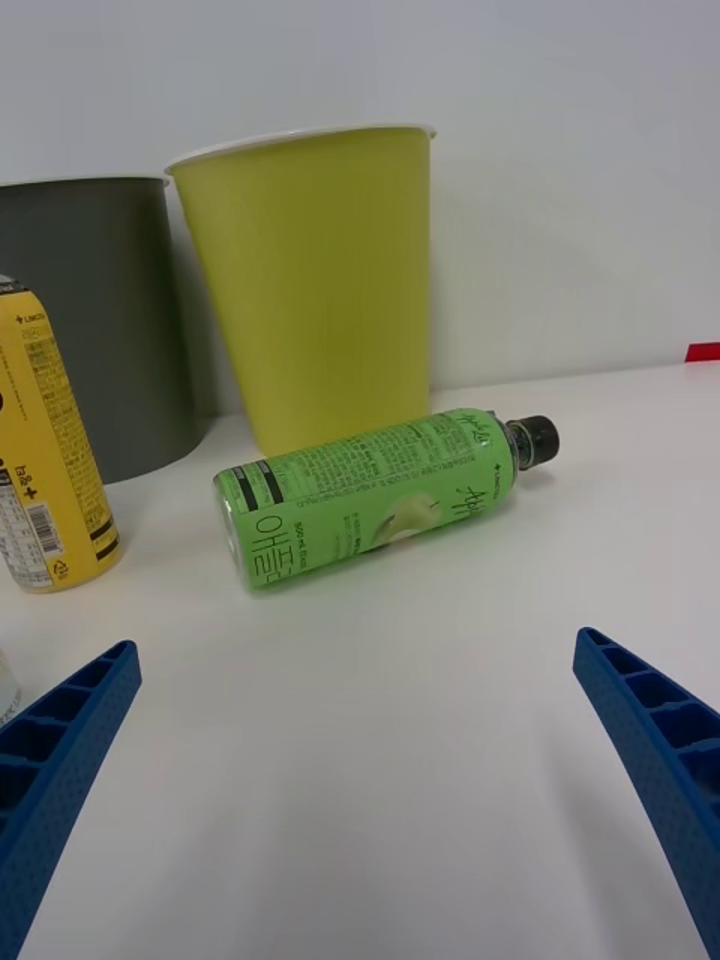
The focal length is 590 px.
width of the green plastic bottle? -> 6.1 centimeters
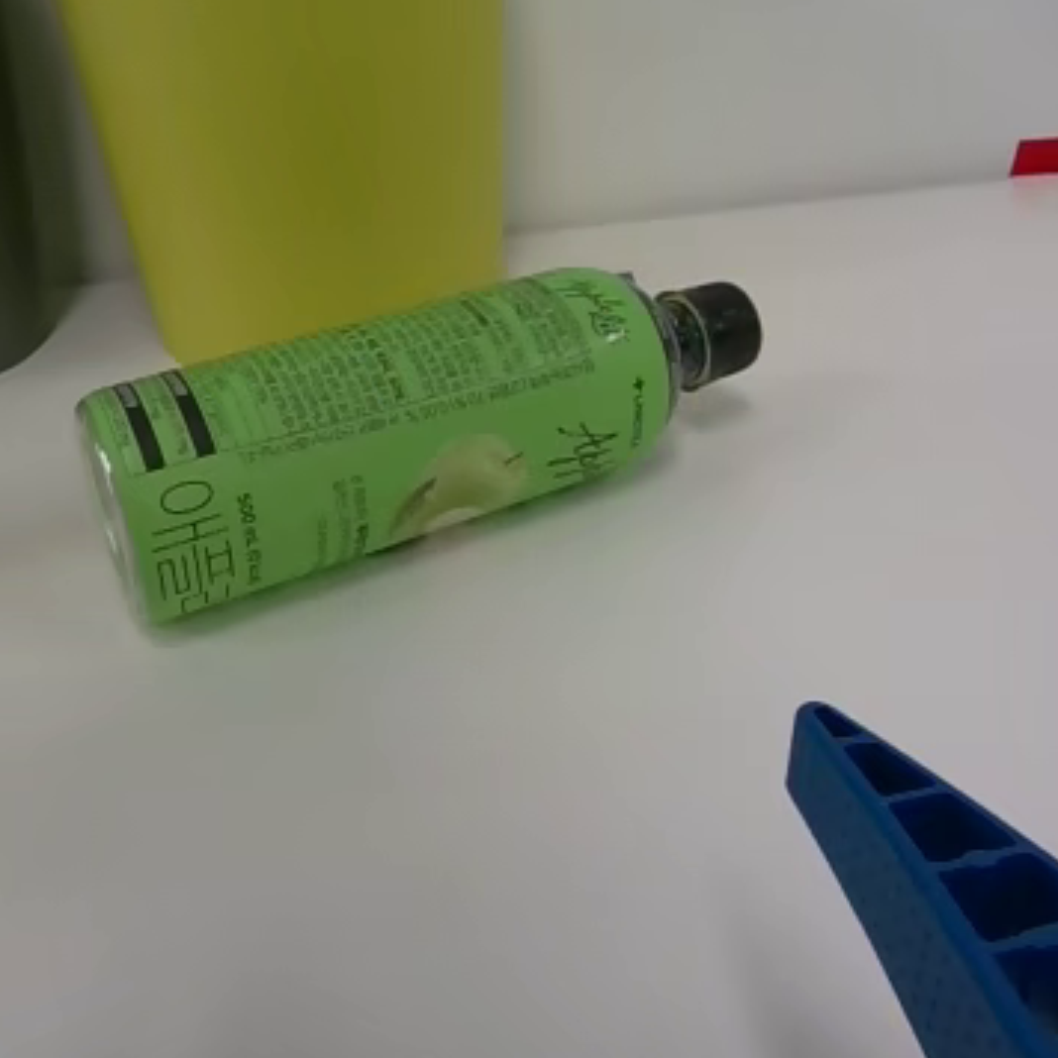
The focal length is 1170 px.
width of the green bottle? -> 6.1 centimeters
